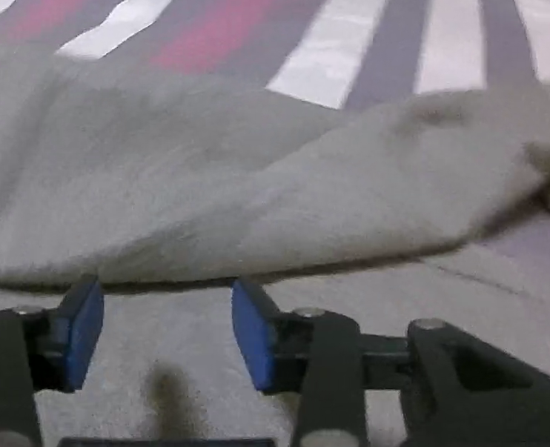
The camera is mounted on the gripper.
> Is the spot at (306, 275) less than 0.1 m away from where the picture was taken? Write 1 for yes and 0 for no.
0
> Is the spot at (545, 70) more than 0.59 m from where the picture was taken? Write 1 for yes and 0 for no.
0
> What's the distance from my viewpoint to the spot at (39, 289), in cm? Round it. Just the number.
24
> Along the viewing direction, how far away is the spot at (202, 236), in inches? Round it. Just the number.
10
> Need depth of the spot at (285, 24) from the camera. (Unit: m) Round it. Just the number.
0.50
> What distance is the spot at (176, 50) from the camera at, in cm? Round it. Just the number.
45
